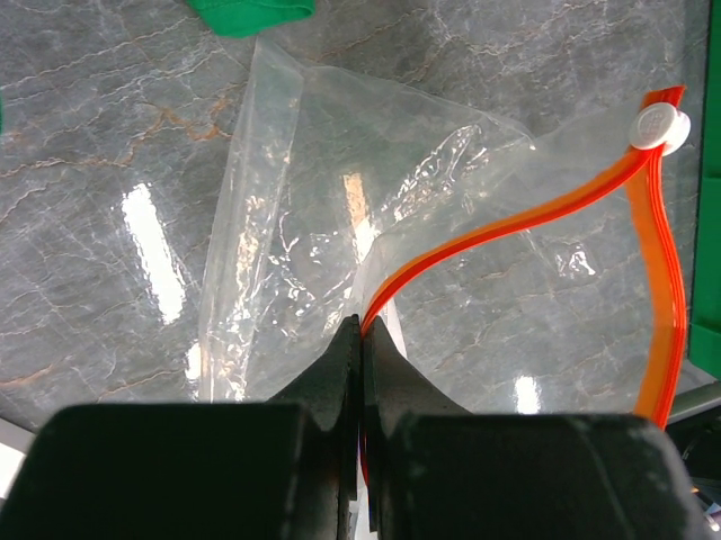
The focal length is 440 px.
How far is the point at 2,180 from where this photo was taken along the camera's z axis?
0.230 meters

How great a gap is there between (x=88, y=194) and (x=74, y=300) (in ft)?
0.207

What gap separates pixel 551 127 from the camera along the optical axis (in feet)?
0.991

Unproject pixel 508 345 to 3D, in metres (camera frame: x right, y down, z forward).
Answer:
(0.110, 0.058, 0.342)

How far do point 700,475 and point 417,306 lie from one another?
323mm

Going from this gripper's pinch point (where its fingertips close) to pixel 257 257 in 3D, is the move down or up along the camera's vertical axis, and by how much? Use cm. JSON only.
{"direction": "up", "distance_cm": 2.8}

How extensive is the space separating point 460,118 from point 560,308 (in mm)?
169

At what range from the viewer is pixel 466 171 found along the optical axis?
0.967 feet

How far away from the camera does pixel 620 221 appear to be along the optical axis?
33.8cm

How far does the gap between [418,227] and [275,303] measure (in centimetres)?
10.6

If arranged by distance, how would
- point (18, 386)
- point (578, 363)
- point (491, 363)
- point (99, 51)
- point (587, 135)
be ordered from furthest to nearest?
point (578, 363) → point (491, 363) → point (587, 135) → point (18, 386) → point (99, 51)

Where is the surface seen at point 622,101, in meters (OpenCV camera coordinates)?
(0.182, -0.121, 0.311)

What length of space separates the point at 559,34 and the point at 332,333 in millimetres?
248

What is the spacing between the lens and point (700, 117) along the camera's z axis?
1.089 feet

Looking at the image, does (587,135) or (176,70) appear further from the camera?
(587,135)

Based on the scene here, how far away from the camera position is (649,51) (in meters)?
0.306

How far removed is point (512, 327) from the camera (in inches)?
13.29

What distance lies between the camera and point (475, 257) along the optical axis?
314 mm

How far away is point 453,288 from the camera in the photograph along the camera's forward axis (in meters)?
0.315

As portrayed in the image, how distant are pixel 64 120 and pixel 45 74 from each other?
0.023 metres

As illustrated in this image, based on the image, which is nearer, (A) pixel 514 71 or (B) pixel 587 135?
(A) pixel 514 71

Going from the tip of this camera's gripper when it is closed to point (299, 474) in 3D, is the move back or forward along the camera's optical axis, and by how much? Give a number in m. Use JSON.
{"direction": "back", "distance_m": 0.113}

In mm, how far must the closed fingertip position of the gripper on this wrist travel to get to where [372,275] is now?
146

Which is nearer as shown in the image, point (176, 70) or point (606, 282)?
point (176, 70)

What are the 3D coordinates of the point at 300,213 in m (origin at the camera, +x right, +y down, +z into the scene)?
(-0.041, -0.036, 0.273)

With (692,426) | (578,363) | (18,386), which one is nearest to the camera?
(18,386)

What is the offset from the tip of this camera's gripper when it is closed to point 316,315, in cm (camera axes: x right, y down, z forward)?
(-3.2, 1.1, 14.4)
